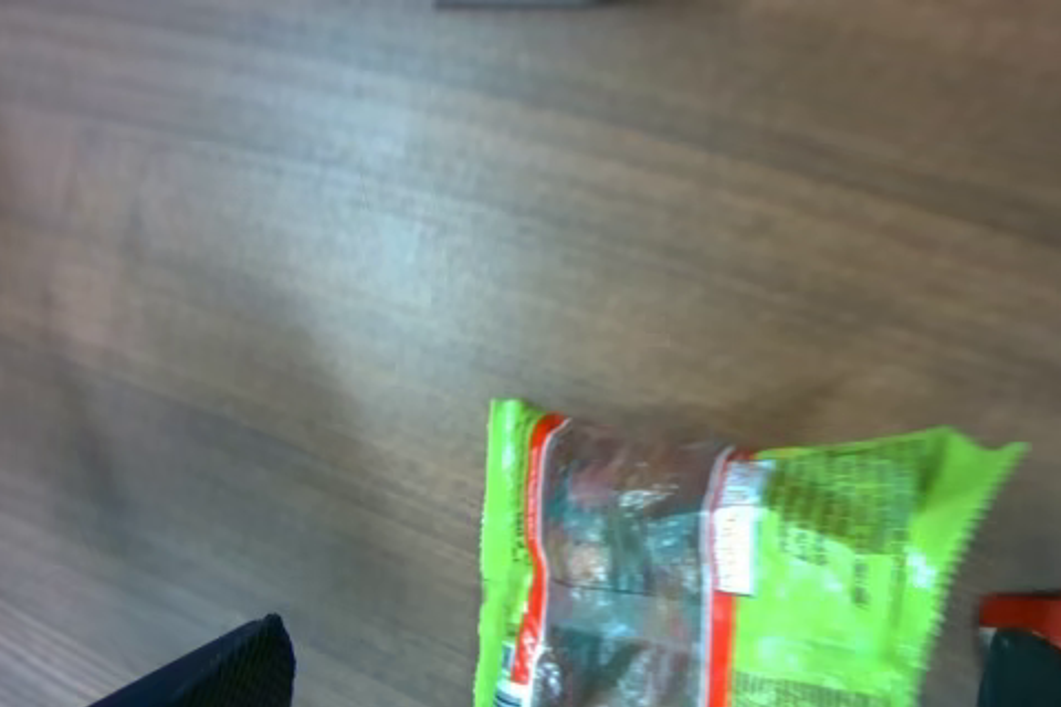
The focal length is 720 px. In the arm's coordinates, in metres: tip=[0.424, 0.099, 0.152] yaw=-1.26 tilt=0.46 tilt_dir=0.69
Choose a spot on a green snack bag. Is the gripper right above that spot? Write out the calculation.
Green snack bag: at (715, 577)
Spot straight below the gripper: (707, 522)
Offset right in the picture ≈ 0.002 m
Offset up in the picture ≈ -0.015 m
Picture right, in the arm's axes = (cos(yaw), sin(yaw)) = (cos(-1.26), sin(-1.26)) = (0.306, -0.952)
Picture up, in the arm's axes = (-sin(yaw), cos(yaw)) = (0.952, 0.306)
Move = offset right * picture right + offset up * picture up = 0.002 * (0.306, -0.952) + (-0.015) * (0.952, 0.306) = (-0.014, -0.006) m
New position = tip + move = (0.424, 0.099) + (-0.014, -0.006) = (0.410, 0.093) m
Distance to move = sqrt((-0.014)^2 + (-0.006)^2) = 0.015 m
Lined up (within 0.02 m)? 0.015 < 0.02, so yes
